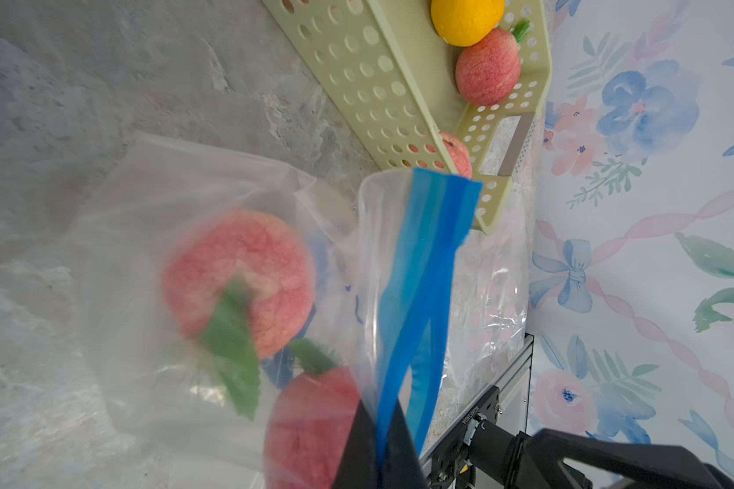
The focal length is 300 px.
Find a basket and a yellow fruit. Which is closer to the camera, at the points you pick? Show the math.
Basket: at (358, 27), depth: about 15.3 cm
Yellow fruit: at (466, 5), depth: about 25.2 cm
Depths: 15.3 < 25.2
Closer: basket
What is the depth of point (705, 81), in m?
0.461
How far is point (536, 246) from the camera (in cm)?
64.8
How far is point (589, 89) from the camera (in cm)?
55.9
